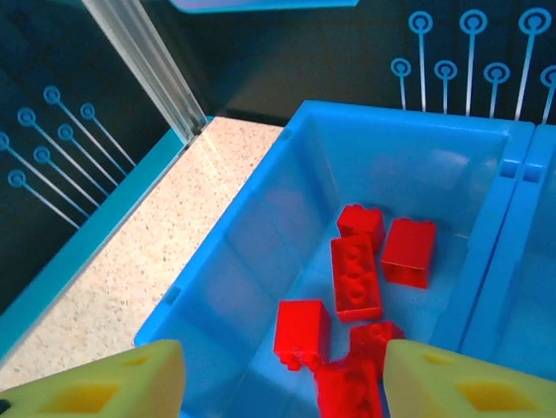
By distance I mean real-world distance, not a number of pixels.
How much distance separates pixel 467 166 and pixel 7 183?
17.60 inches

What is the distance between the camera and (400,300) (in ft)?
0.944

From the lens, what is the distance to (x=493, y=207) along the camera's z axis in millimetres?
191

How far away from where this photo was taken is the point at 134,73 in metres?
0.496

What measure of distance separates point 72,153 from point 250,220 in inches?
12.50

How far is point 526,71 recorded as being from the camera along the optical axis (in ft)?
0.897

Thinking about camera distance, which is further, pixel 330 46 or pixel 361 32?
pixel 330 46

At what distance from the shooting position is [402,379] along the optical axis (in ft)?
0.266

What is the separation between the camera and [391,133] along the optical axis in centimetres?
26.0

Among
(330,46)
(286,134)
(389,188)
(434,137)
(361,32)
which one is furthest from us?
(330,46)

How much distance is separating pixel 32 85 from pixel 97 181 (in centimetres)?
13.3

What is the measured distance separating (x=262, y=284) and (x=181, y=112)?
1.128 ft

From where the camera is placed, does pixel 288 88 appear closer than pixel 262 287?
No

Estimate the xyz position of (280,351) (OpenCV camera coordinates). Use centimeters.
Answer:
(0.2, 9.8, 26.4)

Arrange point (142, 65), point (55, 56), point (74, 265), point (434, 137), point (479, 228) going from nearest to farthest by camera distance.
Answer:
point (479, 228), point (434, 137), point (55, 56), point (74, 265), point (142, 65)

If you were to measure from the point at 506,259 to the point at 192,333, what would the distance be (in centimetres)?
17.5

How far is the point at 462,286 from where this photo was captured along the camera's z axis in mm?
172

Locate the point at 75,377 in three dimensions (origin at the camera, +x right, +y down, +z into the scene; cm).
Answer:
(-3.7, 3.1, 7.1)

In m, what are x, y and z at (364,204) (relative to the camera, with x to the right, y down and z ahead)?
(0.075, -0.004, 0.337)

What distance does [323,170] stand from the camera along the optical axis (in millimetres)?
316

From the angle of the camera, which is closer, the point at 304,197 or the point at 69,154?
the point at 304,197

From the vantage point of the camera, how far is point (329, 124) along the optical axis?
0.285 metres

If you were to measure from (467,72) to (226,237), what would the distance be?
8.82 inches
